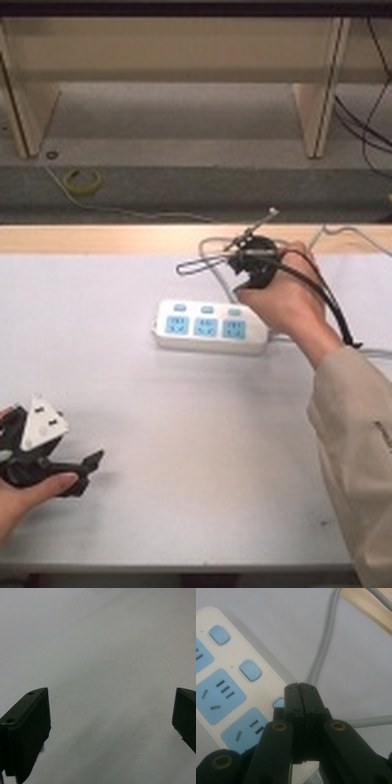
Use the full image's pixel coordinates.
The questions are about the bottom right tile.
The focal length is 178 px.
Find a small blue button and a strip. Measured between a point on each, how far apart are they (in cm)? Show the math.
Small blue button: at (250, 670), depth ~ 14.8 cm
Strip: at (202, 675), depth ~ 14.3 cm
Offset in the image plane ~ 3.9 cm
Depth offset = 14.8 - 14.3 = 0.5 cm
Straight-line distance = sqrt(offset in the image plane**2 + depth offset**2) = sqrt(3.9**2 + 0.5**2) = 3.9 cm
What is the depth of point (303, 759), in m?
0.083
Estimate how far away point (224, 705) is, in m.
0.139
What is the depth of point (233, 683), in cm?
14.4
